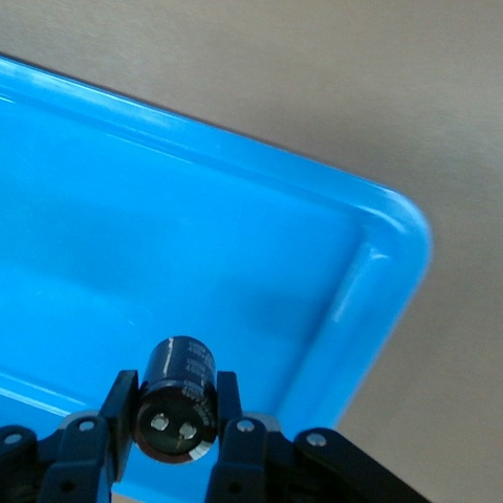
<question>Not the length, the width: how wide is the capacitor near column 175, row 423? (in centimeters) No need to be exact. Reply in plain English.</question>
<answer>The capacitor near column 175, row 423 measures 3cm across.</answer>
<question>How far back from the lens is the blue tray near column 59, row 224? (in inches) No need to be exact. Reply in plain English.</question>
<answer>The camera sees the blue tray near column 59, row 224 at a depth of 10in.</answer>
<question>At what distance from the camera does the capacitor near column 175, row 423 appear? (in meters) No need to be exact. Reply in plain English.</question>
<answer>The capacitor near column 175, row 423 sits 0.14m from the camera.</answer>
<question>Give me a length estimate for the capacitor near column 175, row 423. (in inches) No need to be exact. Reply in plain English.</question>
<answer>The longest side of the capacitor near column 175, row 423 is approximately 2in.</answer>
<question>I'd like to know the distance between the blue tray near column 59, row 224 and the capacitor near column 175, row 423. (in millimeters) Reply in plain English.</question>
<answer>As the crow flies, the blue tray near column 59, row 224 to the capacitor near column 175, row 423 is 162mm.</answer>
